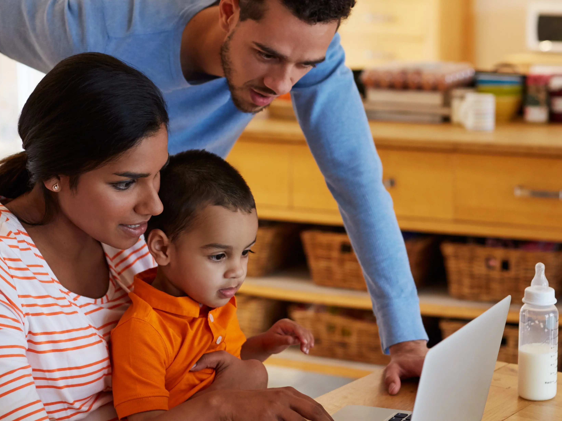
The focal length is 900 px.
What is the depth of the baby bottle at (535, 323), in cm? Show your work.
Edge pixels: (540, 262), (536, 401)
Physical size ≈ 18.0 cm
Size in the image = √((540 - 536)² + (401 - 262)²) = 139 px
Distance from the camera = focal length × physical size / size in the image = 900 × 18.0 / 139 = 116.5 cm
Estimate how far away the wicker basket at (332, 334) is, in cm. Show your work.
Edge pixels: (289, 306), (388, 361)
Physical size ≈ 34.7 cm
Size in the image = √((388 - 289)² + (361 - 306)²) = 113 px
Distance from the camera = focal length × physical size / size in the image = 900 × 34.7 / 113 = 276.4 cm
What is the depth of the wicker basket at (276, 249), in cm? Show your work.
Edge pixels: (263, 223), (263, 275)
Physical size ≈ 16.5 cm
Size in the image = 275 - 223 = 52 px
Distance from the camera = focal length × physical size / size in the image = 900 × 16.5 / 52 = 285.6 cm
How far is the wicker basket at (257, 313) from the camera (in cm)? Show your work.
Edge pixels: (236, 315), (285, 315)
Physical size ≈ 15.4 cm
Size in the image = 285 - 236 = 49 px
Distance from the camera = focal length × physical size / size in the image = 900 × 15.4 / 49 = 282.9 cm
